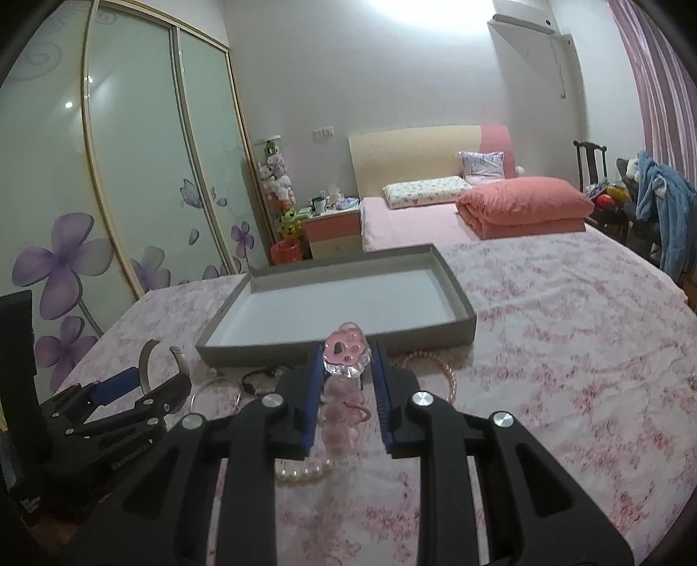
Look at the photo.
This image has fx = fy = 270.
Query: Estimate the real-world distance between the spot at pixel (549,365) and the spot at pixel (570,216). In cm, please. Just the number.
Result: 127.6
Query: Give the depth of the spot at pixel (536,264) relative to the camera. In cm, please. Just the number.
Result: 36.5
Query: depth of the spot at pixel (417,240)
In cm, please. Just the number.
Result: 132.4
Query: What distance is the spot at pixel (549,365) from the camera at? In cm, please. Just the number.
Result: 20.1
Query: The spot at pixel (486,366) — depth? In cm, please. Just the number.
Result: 22.7
